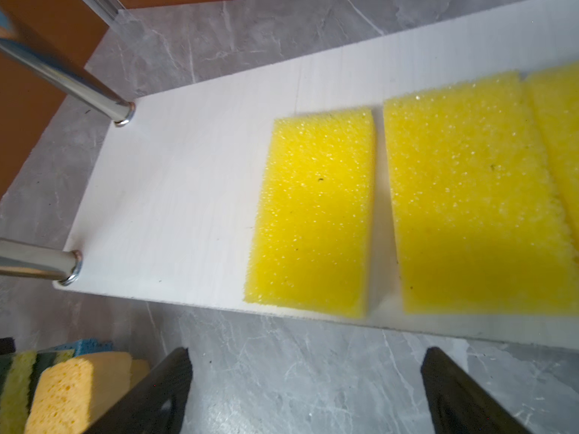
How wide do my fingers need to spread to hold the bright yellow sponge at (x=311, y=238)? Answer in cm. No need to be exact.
7

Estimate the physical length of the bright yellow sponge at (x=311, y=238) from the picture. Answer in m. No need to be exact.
0.11

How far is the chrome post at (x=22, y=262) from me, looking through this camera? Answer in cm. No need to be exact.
20

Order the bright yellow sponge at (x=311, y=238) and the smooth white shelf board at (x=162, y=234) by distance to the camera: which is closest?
bright yellow sponge

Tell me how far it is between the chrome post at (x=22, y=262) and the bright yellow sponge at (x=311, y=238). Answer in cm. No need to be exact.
24

